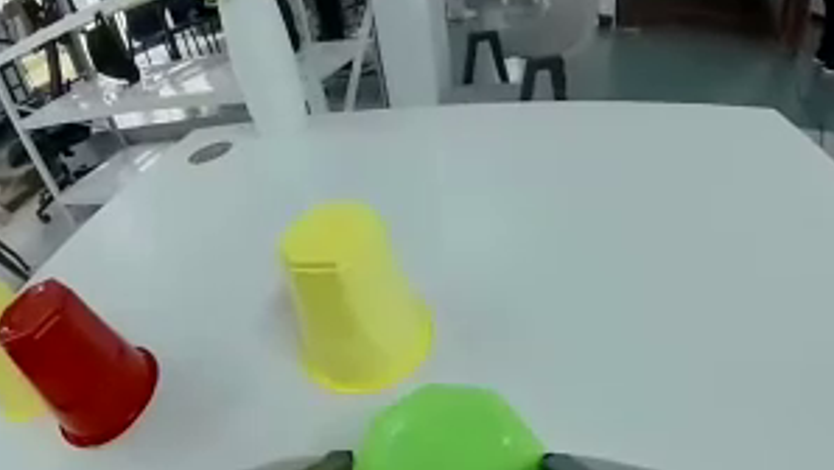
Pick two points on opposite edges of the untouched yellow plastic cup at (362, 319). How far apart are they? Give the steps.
Physical span ≈ 9.6 cm
Endpoints: (339, 204), (376, 390)
Apparent span = √((376 - 339)² + (390 - 204)²) = 190 px
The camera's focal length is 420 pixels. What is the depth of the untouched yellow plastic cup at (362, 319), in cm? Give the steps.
Distance from the camera = focal length × physical span / apparent span = 420 × 9.6 / 190 = 21.2 cm
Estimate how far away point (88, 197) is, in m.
1.94
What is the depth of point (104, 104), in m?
1.42
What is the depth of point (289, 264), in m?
0.18
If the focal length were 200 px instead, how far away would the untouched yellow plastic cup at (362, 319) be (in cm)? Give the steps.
Distance from the camera = focal length × physical span / apparent span = 200 × 9.6 / 190 = 10.1 cm
